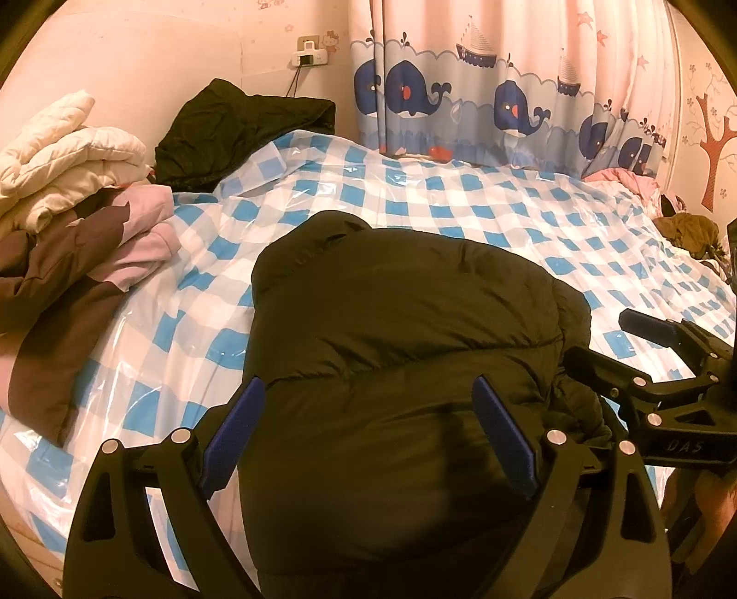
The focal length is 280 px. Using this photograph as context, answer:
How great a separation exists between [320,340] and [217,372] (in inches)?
6.83

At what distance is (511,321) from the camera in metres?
0.187

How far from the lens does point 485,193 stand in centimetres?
68.4

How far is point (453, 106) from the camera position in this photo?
82.8 centimetres

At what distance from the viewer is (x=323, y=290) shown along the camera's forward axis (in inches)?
8.85

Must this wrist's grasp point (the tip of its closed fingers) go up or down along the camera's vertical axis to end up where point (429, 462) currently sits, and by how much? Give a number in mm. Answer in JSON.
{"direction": "down", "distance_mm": 50}

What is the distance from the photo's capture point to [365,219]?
59.3 cm

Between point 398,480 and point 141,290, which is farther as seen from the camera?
point 141,290

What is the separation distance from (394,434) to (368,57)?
1.050 m

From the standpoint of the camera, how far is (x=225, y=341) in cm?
31.6

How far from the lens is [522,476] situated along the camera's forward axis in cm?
6.2

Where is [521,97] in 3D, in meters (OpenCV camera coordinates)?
(0.568, -0.749, 0.739)

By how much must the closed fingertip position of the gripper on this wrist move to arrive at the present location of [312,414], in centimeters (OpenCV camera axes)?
(-3.4, 3.5, 3.1)

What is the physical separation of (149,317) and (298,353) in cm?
22.1

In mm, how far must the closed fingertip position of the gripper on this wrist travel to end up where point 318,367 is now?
63

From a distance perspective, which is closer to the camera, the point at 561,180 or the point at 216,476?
the point at 216,476

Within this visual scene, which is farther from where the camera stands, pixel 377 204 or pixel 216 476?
pixel 377 204

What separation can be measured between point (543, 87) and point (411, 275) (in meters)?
1.122

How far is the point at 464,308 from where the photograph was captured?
7.56 inches

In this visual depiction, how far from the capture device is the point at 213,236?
1.481 feet

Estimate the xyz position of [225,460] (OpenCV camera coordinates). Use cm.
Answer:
(-4.5, 5.0, 6.9)

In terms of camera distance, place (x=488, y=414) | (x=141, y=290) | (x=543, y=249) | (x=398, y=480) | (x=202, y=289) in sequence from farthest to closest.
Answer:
(x=543, y=249), (x=202, y=289), (x=141, y=290), (x=398, y=480), (x=488, y=414)

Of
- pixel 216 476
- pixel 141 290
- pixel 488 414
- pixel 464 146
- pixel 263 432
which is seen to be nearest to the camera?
pixel 216 476

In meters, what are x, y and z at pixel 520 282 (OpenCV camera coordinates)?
(0.125, -0.014, 0.210)

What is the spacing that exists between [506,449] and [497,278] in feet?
0.527

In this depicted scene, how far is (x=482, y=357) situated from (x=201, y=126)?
79.1 cm

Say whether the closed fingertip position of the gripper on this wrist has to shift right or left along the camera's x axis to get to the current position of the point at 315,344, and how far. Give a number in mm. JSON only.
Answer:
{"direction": "left", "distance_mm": 37}
